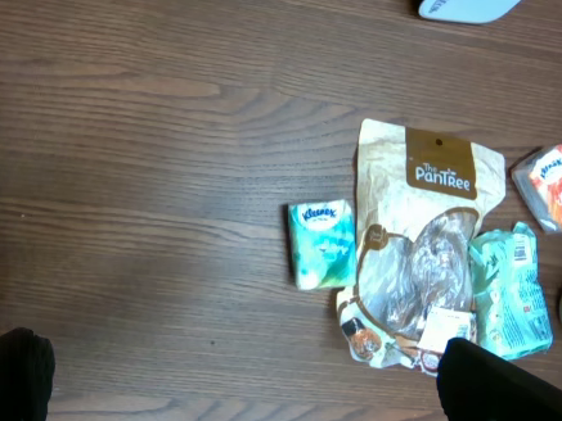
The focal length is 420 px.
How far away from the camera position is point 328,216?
364 millimetres

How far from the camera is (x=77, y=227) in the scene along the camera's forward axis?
1.134ft

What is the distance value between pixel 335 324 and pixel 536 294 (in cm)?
19.8

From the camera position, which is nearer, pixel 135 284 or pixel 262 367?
pixel 135 284

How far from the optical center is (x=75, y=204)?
34.5 centimetres

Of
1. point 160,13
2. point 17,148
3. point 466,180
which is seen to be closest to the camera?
point 17,148

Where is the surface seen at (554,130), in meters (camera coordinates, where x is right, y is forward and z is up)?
(0.284, 0.461, 0.084)

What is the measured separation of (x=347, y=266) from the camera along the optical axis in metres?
0.368

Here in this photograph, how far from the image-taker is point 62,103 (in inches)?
13.55

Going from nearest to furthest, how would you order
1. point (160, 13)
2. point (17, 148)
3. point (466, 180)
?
point (17, 148), point (160, 13), point (466, 180)

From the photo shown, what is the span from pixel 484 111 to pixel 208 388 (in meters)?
0.382

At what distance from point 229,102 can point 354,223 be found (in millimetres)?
160

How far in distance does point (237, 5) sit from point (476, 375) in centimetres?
37.9

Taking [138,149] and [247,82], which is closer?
[138,149]

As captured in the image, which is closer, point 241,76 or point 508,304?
point 241,76

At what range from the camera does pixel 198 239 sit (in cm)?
37.1

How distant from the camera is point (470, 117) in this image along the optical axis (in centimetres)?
43.8

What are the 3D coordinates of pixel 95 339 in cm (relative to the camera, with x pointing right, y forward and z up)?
(-16.1, 34.8, -11.2)

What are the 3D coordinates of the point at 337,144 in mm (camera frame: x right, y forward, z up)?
(52, 403, 63)

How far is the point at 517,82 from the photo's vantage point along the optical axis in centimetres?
45.1

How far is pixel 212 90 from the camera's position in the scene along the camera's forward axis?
0.376 meters

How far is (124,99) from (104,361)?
0.756 feet

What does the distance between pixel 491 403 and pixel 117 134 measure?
0.345m
